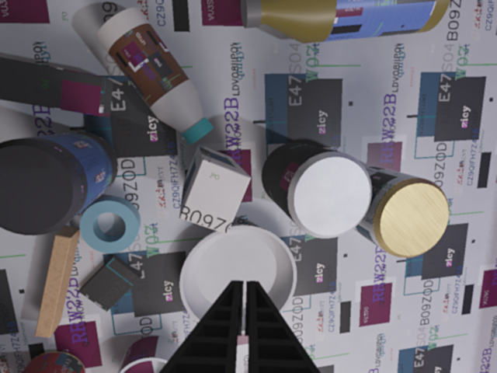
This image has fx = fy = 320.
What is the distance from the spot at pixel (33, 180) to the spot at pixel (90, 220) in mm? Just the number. 119
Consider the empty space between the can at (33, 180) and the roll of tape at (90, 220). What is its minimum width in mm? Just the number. 6
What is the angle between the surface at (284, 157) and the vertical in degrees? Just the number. 0
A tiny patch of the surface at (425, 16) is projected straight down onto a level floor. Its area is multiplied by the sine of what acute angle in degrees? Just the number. 44
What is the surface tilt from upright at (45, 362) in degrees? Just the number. 0
